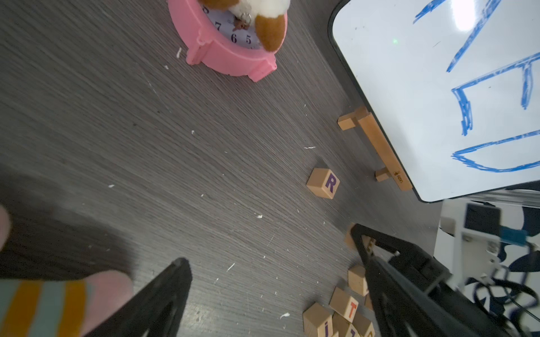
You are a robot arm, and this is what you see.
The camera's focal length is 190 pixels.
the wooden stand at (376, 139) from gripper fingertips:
261 millimeters.
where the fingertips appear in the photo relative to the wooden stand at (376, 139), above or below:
Below.
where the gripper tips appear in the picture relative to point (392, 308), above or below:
Above.
